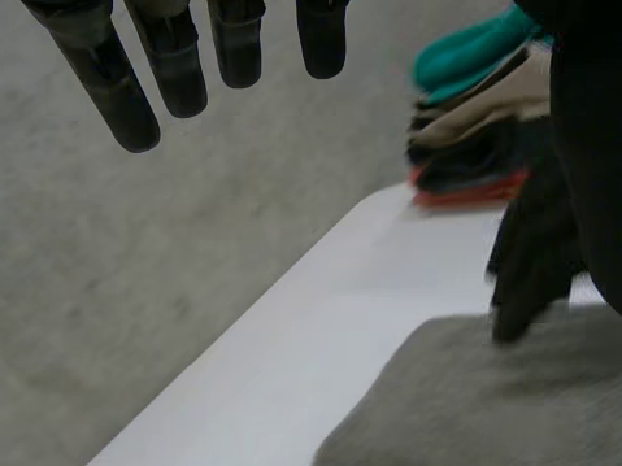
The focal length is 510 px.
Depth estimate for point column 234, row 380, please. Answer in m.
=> 0.573 meters
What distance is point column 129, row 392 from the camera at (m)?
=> 0.656 meters
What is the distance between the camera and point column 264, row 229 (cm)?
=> 83.6 centimeters
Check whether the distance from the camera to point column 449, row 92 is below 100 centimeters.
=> Yep
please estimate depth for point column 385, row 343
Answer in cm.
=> 46.4 centimeters
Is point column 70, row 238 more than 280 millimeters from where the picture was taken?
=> Yep
